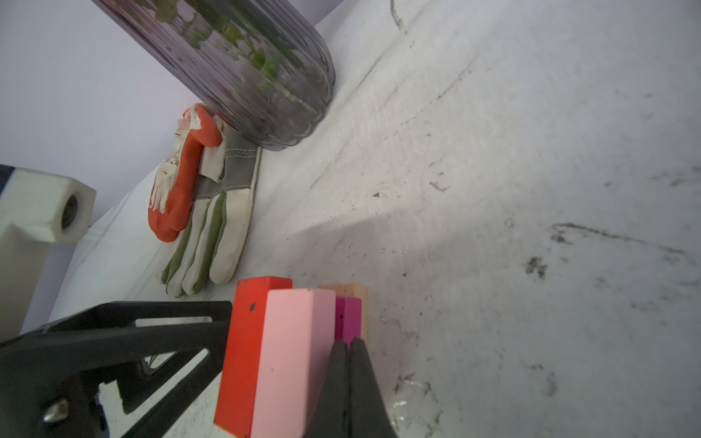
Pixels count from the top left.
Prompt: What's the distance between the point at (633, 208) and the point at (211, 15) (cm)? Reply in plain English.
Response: A string stretched from the point at (633, 208) to the point at (211, 15) would measure 21.6 centimeters.

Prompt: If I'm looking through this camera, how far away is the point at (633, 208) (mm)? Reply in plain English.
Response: Measured from the camera, the point at (633, 208) is 89 millimeters away.

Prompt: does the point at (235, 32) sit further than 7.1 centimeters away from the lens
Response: Yes.

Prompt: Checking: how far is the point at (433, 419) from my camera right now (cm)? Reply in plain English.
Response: The point at (433, 419) sits 10.3 centimeters from the camera.

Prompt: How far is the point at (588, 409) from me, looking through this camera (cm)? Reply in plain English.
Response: The distance between the lens and the point at (588, 409) is 8.1 centimeters.

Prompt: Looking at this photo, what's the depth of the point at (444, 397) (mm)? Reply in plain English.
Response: Relative to the camera, the point at (444, 397) sits at a depth of 103 millimeters.

